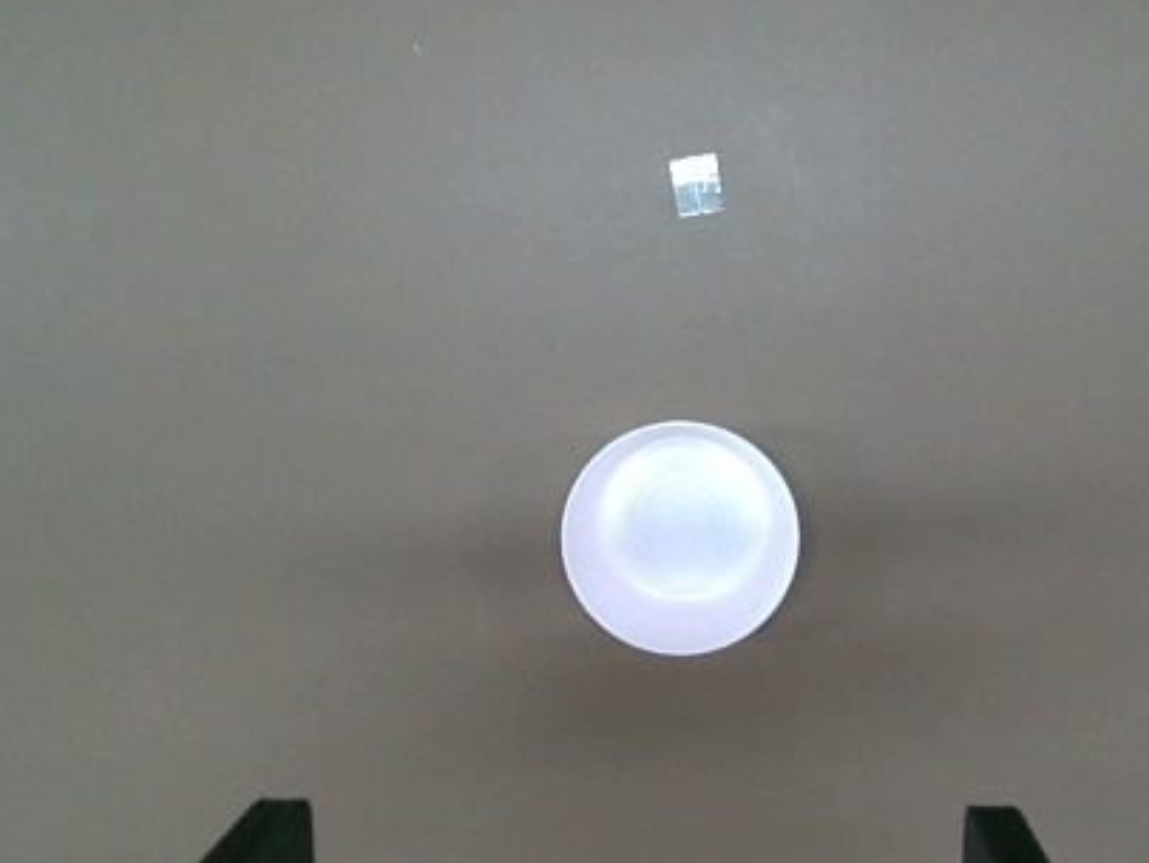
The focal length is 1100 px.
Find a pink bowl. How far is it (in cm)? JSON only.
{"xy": [682, 540], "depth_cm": 59.3}
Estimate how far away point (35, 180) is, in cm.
57.6
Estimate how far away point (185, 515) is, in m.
0.594
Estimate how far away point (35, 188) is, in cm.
57.7
